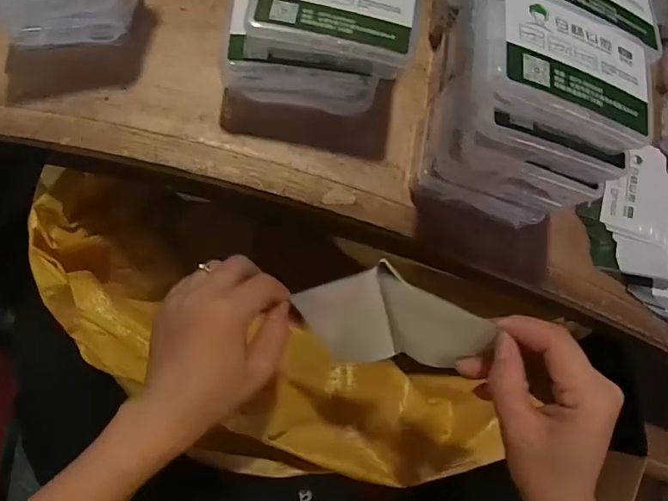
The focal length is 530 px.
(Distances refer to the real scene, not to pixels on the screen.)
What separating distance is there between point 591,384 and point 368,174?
0.17 m

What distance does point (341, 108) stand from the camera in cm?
30.3

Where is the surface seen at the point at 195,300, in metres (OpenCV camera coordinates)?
(-0.073, 0.025, 0.274)

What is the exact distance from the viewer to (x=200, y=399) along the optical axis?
0.850ft

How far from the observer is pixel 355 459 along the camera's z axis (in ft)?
1.38

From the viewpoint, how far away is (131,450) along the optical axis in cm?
25.2

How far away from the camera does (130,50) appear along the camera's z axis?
0.30 meters

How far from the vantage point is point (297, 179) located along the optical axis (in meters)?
0.31

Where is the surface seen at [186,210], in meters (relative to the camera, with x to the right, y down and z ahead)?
(-0.172, -0.052, 0.614)

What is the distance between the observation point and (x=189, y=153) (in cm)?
29.8

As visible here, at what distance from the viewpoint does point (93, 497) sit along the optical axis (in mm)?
240

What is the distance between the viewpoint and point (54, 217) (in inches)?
13.29

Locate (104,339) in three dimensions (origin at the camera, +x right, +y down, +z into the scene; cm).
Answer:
(-16.9, 6.0, 36.0)
